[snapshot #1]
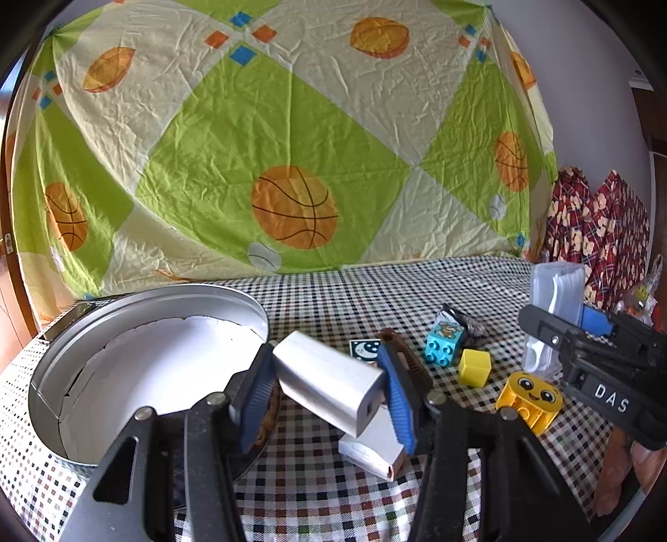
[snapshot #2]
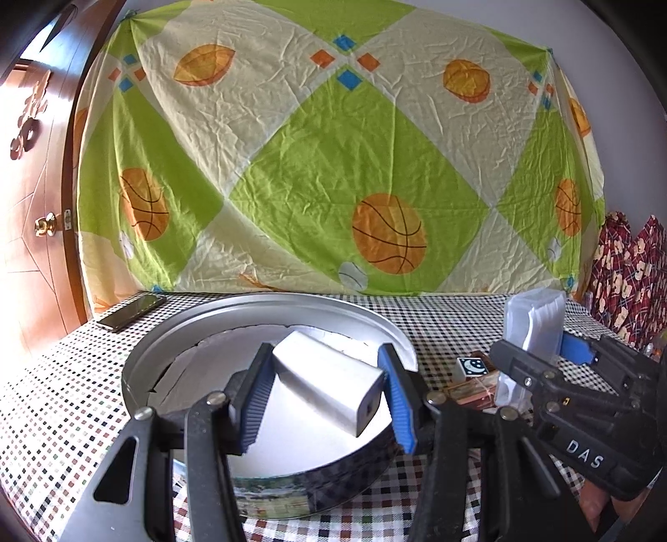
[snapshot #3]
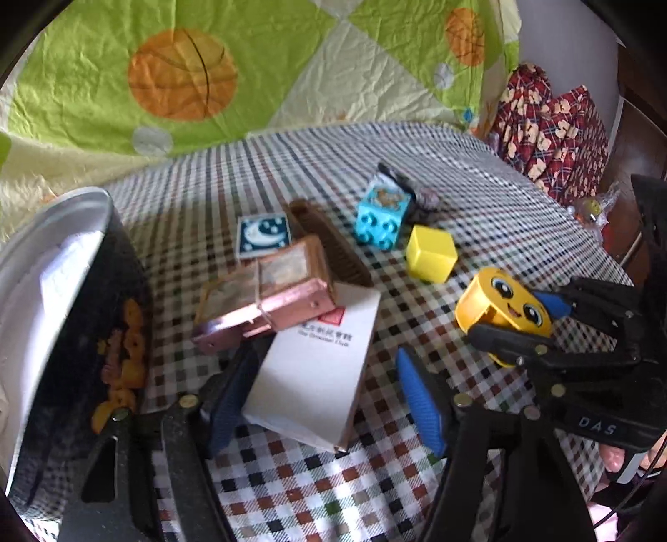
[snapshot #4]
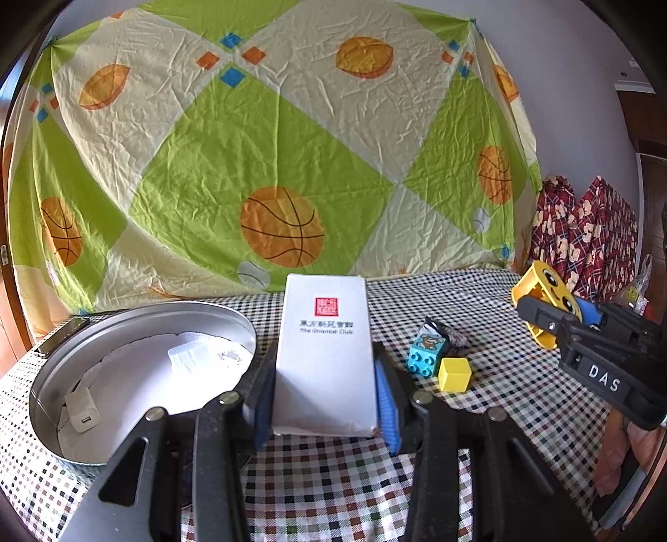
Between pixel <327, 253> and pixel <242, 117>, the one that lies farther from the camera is pixel <327, 253>.
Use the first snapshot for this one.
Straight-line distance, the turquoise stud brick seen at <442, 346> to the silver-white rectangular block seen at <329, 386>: 18.5 cm.
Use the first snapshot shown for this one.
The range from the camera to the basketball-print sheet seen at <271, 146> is 37.8 cm.
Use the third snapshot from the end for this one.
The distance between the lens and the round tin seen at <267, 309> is 34.3 cm.
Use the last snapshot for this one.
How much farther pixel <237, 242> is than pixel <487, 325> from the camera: 10.5 cm.
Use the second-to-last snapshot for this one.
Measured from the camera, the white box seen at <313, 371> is 9.7 cm away.
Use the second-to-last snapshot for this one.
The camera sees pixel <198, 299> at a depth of 14.9 cm.
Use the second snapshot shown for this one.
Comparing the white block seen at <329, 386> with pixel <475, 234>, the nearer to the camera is the white block seen at <329, 386>.
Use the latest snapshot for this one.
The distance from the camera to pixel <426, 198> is 50.2 cm.
